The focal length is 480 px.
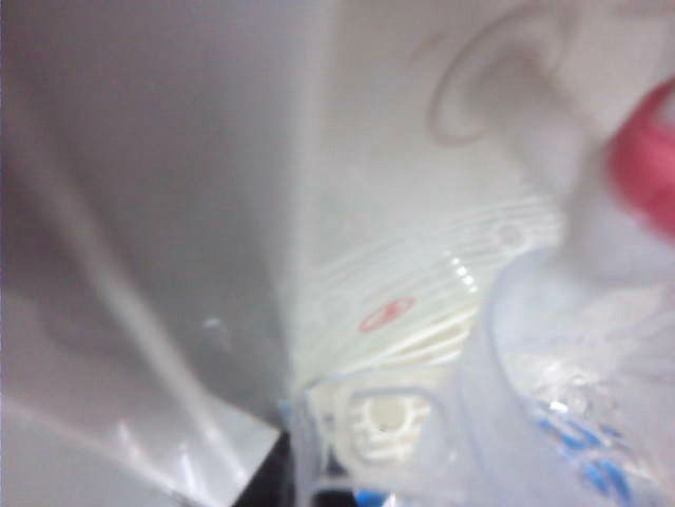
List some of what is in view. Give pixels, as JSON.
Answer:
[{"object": "red collar", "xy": [647, 158]}, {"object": "drip grill", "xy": [422, 307]}]

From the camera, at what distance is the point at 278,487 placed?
80 millimetres
